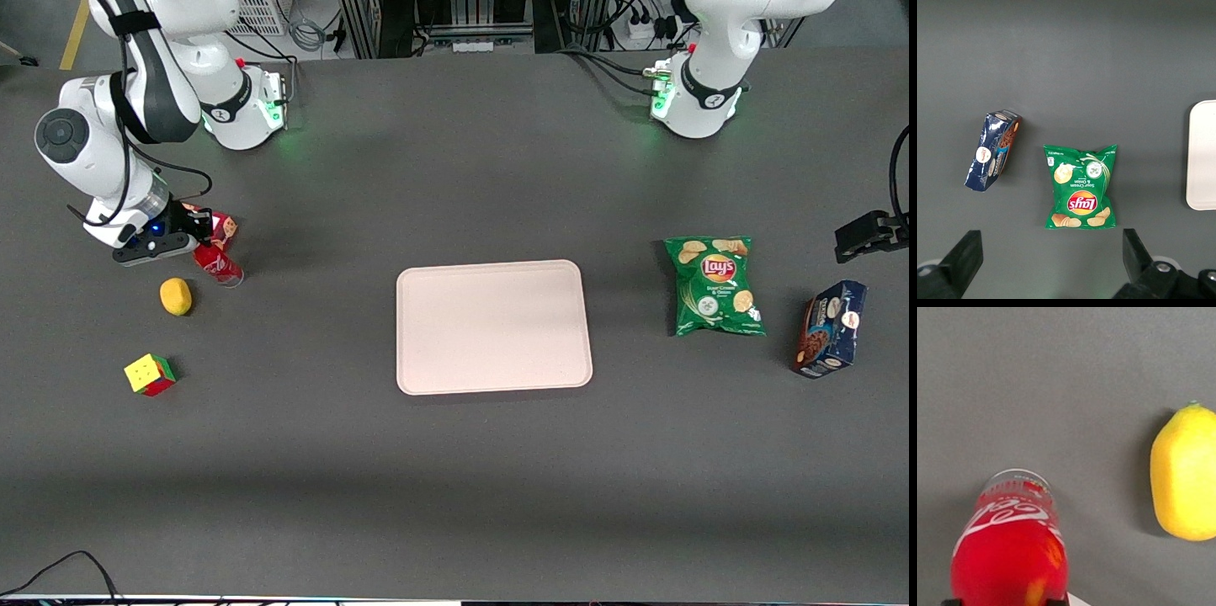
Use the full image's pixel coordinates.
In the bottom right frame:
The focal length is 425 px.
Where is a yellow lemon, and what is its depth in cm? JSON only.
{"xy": [1197, 473], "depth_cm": 24.1}
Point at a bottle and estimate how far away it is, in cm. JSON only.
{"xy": [1007, 544], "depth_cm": 16.7}
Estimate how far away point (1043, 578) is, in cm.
16.0
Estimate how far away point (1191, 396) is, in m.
0.278
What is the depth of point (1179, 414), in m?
0.257
